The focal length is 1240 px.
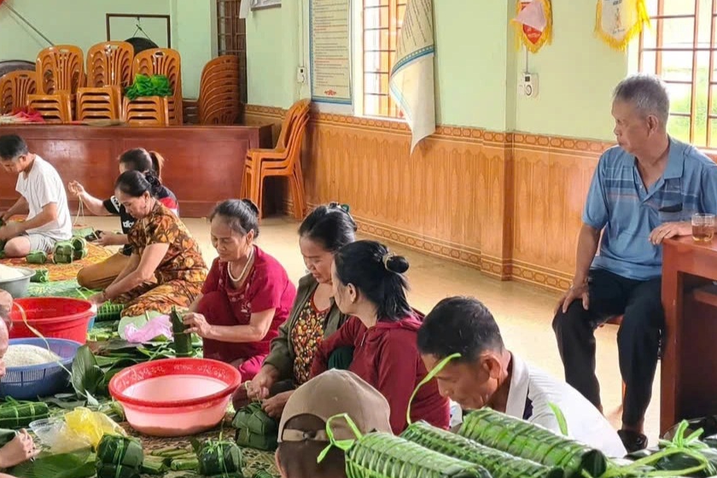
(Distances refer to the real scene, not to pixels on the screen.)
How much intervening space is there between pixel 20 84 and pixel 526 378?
11736 mm

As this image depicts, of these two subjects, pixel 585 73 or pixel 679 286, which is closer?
pixel 679 286

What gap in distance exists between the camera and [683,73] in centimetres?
706

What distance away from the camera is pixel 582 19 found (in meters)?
7.57

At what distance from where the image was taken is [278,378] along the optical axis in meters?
4.56

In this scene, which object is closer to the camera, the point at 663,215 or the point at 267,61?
the point at 663,215

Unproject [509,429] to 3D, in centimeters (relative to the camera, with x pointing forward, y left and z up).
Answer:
(159, -20, -25)

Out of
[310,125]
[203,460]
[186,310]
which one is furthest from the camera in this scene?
[310,125]

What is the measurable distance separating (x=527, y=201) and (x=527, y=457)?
6.90 metres

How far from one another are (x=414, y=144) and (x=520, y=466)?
8.22 meters

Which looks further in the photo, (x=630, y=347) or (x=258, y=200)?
(x=258, y=200)

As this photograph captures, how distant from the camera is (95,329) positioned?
6.50 metres

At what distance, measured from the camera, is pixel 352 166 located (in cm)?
1097

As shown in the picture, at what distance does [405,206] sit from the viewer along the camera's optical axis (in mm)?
9985

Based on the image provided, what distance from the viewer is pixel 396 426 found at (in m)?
3.36

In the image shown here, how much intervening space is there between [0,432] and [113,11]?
11.0m

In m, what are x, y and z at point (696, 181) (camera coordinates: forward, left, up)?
(4.62, -1.26, 0.21)

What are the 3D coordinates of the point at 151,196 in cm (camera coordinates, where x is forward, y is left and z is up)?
(627, 104, 21)

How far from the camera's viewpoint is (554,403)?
8.04ft

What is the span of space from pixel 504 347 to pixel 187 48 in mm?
12990

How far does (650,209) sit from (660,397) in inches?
32.0

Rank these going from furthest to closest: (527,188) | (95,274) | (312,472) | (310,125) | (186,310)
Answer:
1. (310,125)
2. (527,188)
3. (95,274)
4. (186,310)
5. (312,472)

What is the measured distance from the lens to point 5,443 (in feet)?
15.2
